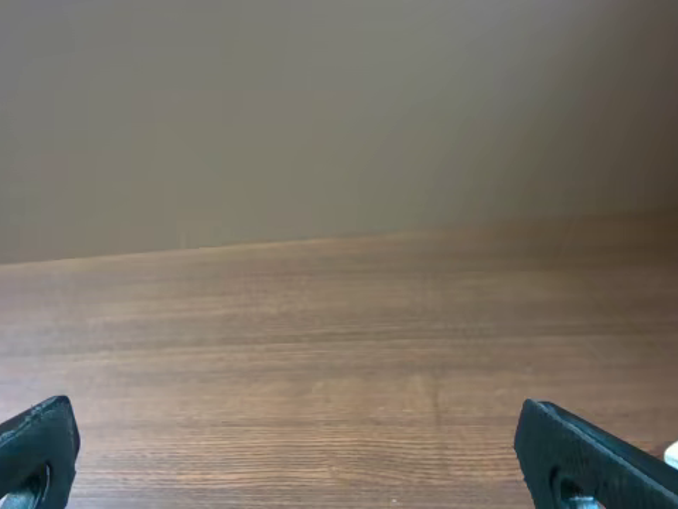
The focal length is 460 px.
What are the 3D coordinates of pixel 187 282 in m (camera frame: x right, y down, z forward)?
(-0.187, 0.034, 0.551)

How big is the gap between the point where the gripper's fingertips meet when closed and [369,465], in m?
0.233

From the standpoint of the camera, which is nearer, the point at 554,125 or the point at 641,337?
the point at 641,337

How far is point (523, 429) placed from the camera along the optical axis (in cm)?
9.7

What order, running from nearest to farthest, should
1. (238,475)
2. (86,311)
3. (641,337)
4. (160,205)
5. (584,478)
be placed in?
(584,478)
(238,475)
(641,337)
(86,311)
(160,205)

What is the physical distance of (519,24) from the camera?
1.697ft

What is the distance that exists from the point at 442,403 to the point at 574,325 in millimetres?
158

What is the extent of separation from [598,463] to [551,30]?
0.563m

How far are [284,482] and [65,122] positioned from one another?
51.2 centimetres

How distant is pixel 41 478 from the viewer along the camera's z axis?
3.10 inches

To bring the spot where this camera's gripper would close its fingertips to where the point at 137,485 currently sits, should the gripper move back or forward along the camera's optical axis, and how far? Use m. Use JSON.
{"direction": "forward", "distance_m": 0.202}

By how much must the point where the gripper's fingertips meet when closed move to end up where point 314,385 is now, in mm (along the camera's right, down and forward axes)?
(-14, 72, 279)

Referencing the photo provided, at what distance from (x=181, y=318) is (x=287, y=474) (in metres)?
0.234

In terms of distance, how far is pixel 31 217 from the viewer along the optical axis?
0.613 meters

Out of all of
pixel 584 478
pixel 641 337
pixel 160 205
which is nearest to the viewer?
pixel 584 478

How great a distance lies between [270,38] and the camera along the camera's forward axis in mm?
514

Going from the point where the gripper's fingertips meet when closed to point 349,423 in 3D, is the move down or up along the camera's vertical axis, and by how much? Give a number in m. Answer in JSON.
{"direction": "down", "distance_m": 0.088}

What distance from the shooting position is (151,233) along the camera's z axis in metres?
0.630

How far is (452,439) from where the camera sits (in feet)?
1.042

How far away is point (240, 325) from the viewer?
45.7cm

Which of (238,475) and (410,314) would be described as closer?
(238,475)

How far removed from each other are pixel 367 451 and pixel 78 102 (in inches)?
20.56

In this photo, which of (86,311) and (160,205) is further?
(160,205)

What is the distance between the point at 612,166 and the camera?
1.969 feet

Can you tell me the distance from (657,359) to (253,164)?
0.462 m

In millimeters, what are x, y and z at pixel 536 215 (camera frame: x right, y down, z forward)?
(262, -52, 630)

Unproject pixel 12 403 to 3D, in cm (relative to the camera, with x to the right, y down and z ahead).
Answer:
(-28.3, 12.9, 37.6)
